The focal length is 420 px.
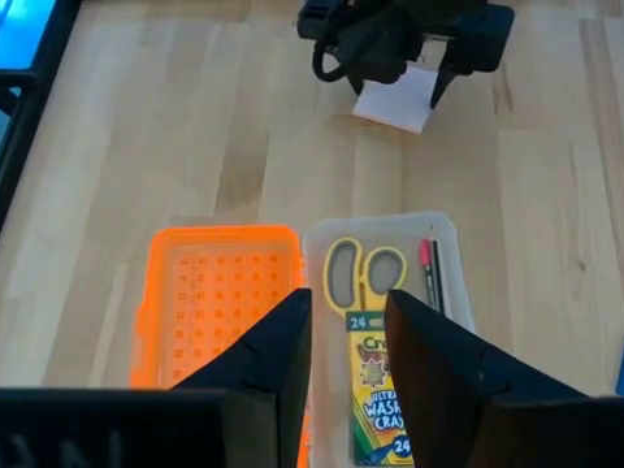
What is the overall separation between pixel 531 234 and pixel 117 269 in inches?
15.71

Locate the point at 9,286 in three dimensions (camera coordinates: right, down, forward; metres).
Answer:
(-0.311, 0.054, 0.429)

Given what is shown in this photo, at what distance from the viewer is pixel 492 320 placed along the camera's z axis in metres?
0.36

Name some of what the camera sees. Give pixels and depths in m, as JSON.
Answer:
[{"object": "yellow-green crayon box", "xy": [376, 391], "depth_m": 0.314}, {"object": "yellow-handled scissors", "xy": [363, 274], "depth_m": 0.378}]

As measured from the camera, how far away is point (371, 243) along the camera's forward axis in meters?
0.39

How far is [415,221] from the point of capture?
0.38 metres

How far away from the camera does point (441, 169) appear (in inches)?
16.41

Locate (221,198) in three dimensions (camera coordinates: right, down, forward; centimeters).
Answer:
(-9.3, -3.7, 43.6)

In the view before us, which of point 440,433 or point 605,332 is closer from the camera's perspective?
point 440,433

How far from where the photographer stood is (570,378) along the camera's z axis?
13.26 inches

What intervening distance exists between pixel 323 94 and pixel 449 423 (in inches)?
17.33

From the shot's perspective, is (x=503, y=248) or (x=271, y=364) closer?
(x=271, y=364)

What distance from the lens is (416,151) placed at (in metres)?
0.43

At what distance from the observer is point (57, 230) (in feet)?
1.47

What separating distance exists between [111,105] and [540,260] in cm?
49.2

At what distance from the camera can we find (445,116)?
43.8 cm

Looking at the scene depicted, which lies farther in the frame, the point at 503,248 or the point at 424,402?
the point at 503,248

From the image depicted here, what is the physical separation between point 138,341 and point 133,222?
0.14 m
